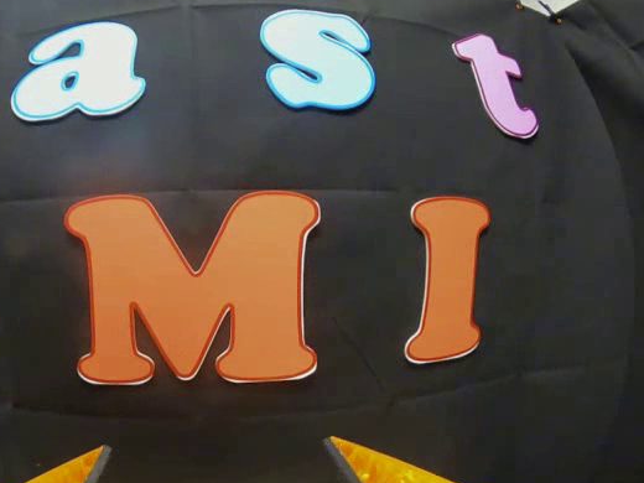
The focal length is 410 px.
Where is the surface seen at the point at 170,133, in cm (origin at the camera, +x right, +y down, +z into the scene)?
(-20.3, -17.8, 51.4)

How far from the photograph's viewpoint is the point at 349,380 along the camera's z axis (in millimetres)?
574

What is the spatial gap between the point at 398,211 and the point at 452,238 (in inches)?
4.25

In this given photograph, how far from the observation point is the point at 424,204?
0.608 metres

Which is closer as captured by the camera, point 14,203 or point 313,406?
point 14,203

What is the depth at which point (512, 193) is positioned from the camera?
2.207 feet

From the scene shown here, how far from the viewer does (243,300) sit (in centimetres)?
52.3

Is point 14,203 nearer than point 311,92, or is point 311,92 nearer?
point 14,203

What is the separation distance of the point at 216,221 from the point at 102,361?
282 mm

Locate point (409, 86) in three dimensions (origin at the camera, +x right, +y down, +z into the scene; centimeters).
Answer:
(16.5, -29.5, 62.4)

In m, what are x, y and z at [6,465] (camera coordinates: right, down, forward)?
(-0.541, 0.467, 0.440)

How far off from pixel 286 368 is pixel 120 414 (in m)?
0.268

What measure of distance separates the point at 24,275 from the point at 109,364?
0.199 meters

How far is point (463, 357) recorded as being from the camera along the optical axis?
631mm

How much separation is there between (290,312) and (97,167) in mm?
358

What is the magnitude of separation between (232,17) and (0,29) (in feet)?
1.432

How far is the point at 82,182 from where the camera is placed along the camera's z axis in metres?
0.476

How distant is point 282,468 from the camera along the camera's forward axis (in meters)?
0.557

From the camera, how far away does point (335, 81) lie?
0.586 metres

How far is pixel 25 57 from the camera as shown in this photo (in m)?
0.464
